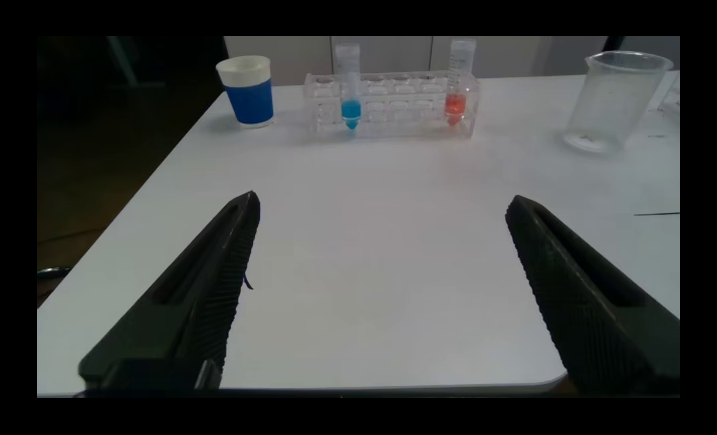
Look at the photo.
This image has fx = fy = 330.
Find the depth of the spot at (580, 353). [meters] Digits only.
0.075
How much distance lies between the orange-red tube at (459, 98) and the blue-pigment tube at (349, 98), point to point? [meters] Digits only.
0.149
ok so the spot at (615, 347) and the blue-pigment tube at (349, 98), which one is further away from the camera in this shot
blue-pigment tube at (349, 98)
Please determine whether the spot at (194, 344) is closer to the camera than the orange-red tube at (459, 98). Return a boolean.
true
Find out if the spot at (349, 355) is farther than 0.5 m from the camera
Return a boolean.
false
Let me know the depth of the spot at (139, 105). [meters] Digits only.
2.647
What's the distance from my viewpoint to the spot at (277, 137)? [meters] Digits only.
0.491
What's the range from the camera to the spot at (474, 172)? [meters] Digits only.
0.401
